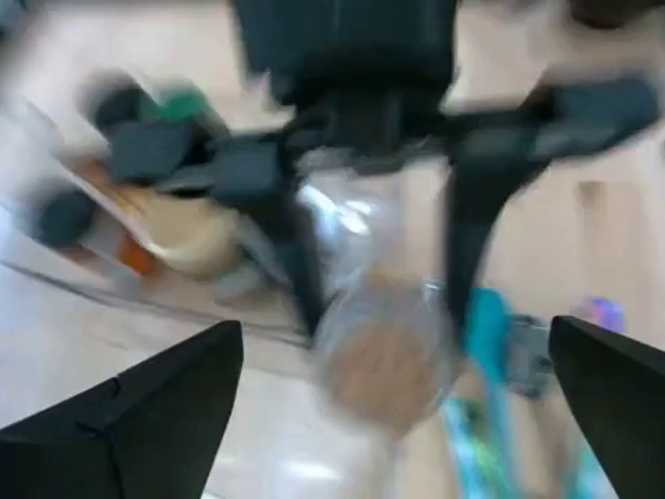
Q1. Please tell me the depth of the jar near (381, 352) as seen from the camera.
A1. 13.4 centimetres.

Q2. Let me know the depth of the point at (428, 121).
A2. 16.0 centimetres.

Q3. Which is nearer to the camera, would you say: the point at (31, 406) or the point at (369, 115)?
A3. The point at (369, 115).

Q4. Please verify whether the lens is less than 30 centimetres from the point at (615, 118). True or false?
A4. True.

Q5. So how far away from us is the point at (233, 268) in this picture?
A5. 28.6 centimetres.

